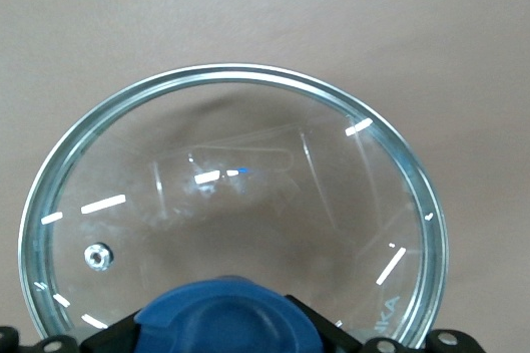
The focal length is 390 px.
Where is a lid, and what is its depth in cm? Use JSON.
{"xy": [251, 171], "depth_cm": 24.8}
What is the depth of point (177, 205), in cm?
25.4
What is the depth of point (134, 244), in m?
0.261
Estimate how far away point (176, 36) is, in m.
0.231
